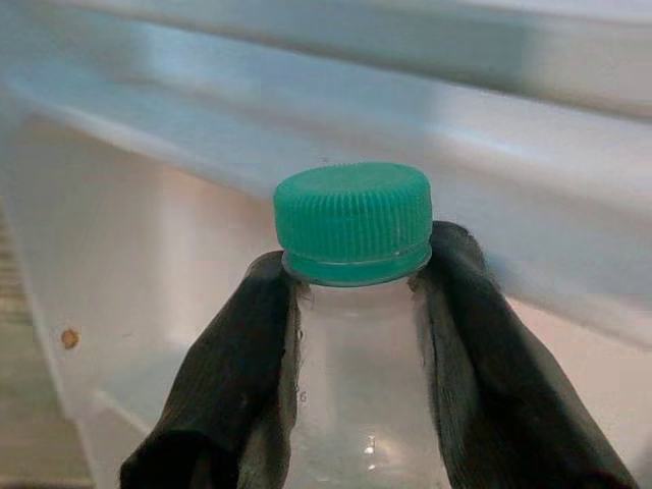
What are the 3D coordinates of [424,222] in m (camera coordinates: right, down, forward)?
(0.018, -0.003, 0.076)

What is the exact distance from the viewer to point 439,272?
0.250 ft

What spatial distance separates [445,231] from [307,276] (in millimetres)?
32

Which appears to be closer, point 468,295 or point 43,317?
point 468,295

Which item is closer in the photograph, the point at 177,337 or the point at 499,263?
the point at 499,263

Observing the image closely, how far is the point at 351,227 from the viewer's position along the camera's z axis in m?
0.070

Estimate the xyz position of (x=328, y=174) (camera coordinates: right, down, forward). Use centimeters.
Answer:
(0.0, -1.3, 8.3)

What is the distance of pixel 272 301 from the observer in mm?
74

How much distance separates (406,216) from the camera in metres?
0.072

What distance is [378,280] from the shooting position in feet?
0.244

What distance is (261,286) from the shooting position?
7.8cm

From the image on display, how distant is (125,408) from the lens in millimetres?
249

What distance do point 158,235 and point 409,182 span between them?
0.685 feet

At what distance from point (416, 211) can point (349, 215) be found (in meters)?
0.013

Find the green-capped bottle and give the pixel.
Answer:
[358, 306]

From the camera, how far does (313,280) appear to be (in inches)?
3.01

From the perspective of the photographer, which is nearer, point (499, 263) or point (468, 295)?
point (468, 295)
